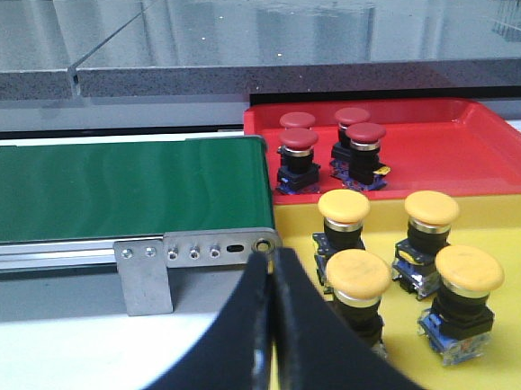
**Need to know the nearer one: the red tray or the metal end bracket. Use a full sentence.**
For the red tray versus the metal end bracket, closer to the camera is the metal end bracket.

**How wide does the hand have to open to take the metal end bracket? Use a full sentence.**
In reality, the metal end bracket is 3 centimeters wide.

